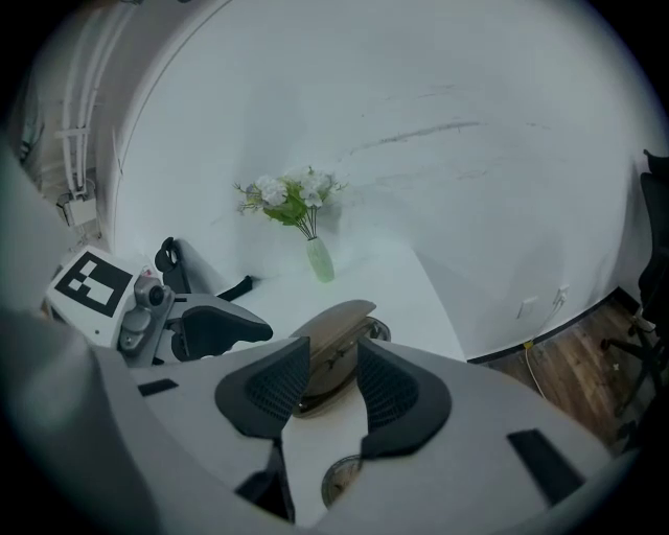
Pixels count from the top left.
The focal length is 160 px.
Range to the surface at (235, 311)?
about 153mm

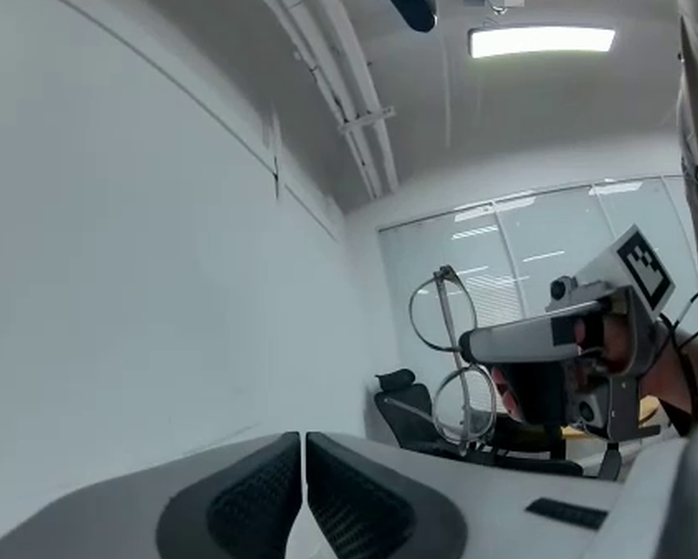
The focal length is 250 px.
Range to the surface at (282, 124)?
about 1410mm

